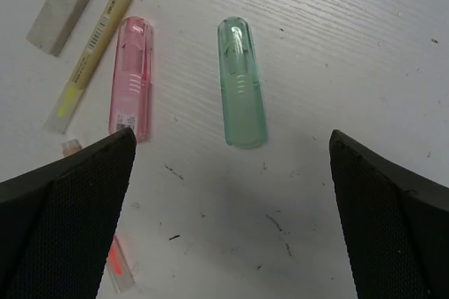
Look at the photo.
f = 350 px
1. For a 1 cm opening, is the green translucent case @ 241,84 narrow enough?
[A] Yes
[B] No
B
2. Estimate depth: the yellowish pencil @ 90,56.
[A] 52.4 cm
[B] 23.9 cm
B
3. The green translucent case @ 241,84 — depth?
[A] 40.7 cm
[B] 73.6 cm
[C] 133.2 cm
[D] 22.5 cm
D
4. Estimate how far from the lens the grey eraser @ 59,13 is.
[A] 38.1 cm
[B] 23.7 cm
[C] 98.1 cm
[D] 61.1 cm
B
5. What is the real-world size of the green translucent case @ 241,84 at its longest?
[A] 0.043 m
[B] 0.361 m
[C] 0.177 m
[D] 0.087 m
D
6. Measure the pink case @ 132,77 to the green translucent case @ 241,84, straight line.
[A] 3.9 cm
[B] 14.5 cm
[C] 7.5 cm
C
